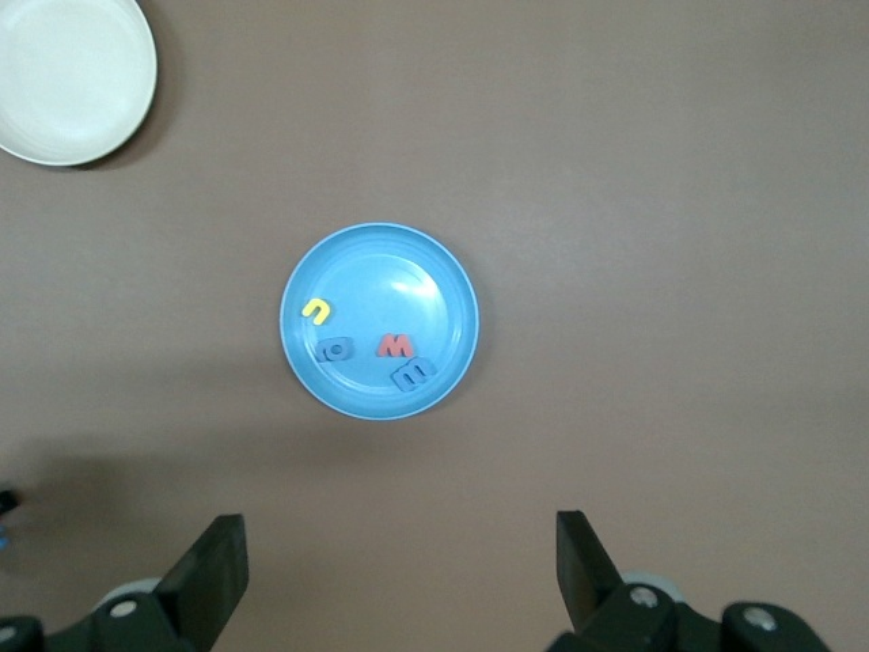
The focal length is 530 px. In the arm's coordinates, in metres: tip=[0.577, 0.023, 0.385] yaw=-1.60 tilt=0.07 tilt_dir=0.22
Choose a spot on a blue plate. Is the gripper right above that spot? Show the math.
Blue plate: pixel (378, 306)
Going straight down, the gripper lands at: (429, 366)
Offset right in the image ~ -0.052 m
Offset up in the image ~ 0.063 m
Image right, in the arm's axes = (cos(yaw), sin(yaw)) = (cos(-1.60), sin(-1.60)) = (-0.029, -1.000)
Image up, in the arm's axes = (-sin(yaw), cos(yaw)) = (1.000, -0.029)
Move = offset right * image right + offset up * image up = -0.052 * (-0.029, -1.000) + 0.063 * (1.000, -0.029) = (0.065, 0.050) m
Goal = tip + move = (0.577, 0.023) + (0.065, 0.050) = (0.642, 0.073) m
Distance to move = sqrt(0.065**2 + 0.050**2) = 0.082 m
Lined up (within 0.02 m)? 0.082 >= 0.02, so no
